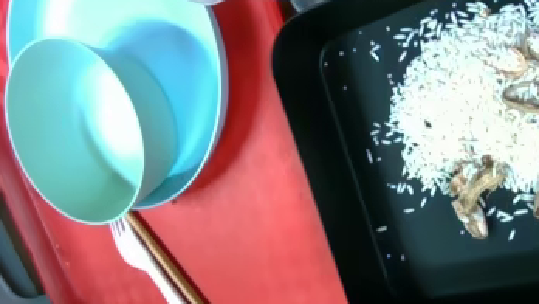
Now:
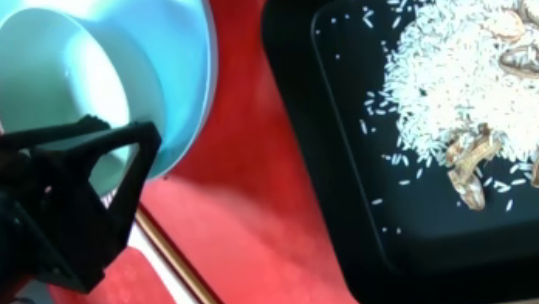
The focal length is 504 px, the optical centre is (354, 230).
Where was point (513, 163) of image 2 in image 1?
[516, 194]
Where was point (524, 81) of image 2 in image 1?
[526, 115]
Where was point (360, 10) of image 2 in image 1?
[367, 44]
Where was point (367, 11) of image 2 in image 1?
[374, 45]
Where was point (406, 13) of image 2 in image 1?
[412, 47]
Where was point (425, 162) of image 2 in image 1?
[429, 191]
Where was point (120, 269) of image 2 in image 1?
[126, 290]
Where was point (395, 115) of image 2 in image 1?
[401, 145]
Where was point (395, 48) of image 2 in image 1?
[401, 81]
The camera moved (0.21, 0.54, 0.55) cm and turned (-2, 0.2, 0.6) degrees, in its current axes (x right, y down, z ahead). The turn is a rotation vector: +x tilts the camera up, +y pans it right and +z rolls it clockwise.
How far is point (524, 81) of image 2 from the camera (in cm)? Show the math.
Same point in image 1: (526, 115)
Lens distortion: small
Corrected for the turn = (526, 115) rotated by (2, -0.2, -0.6) degrees = (524, 95)
Parallax in y = 95 - 81 = 14 px
Pixels from centre = 95 - 230 = -135 px
Depth = (focal length · move down - pixels from centre · move ahead) / parallax = (504 · 0.54 - (-135) · 0.55) / 14 = (272.16 - (-74.25)) / 14 = 346.41 / 14 = 24.7 cm
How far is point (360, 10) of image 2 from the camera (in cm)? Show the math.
Same point in image 1: (367, 44)
Lens distortion: small
Corrected for the turn = (367, 44) rotated by (2, -0.2, -0.6) degrees = (363, 24)
Parallax in y = 24 - 10 = 14 px
Pixels from centre = 24 - 230 = -206 px
Depth = (focal length · move down - pixels from centre · move ahead) / parallax = (504 · 0.54 - (-206) · 0.55) / 14 = (272.16 - (-113.3)) / 14 = 385.46 / 14 = 27.5 cm
